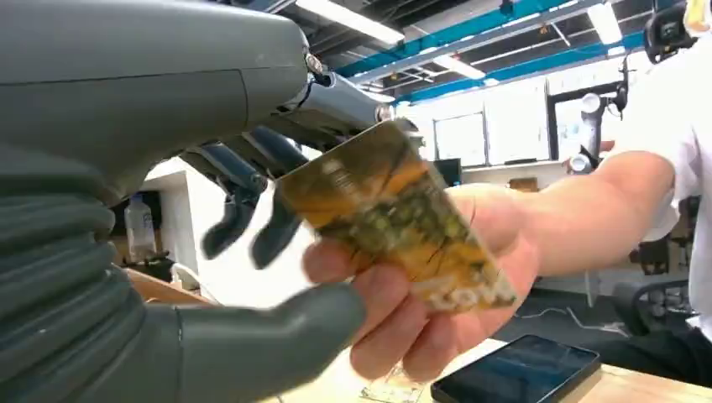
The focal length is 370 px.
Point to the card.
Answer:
[395, 219]

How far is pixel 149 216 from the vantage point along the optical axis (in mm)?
963
